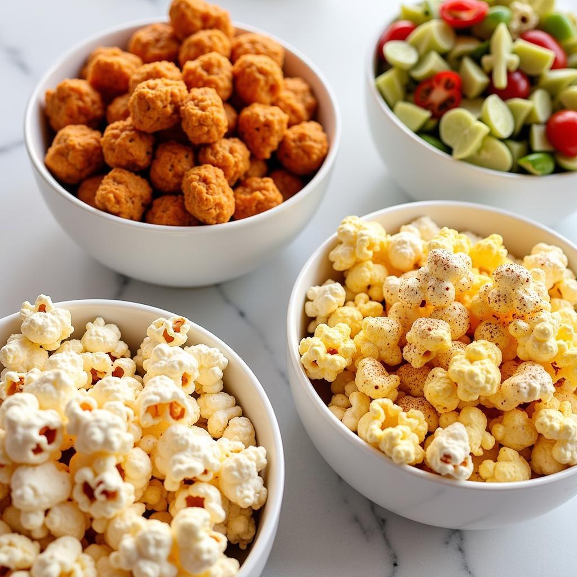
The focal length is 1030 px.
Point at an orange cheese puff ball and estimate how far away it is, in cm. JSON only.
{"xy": [208, 194], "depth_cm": 47.1}
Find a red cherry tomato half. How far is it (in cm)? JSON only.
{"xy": [439, 93], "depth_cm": 53.9}
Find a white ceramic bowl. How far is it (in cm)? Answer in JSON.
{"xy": [176, 242], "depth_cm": 47.5}
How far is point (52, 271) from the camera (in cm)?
52.8
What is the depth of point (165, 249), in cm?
47.8
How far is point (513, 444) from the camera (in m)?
0.427
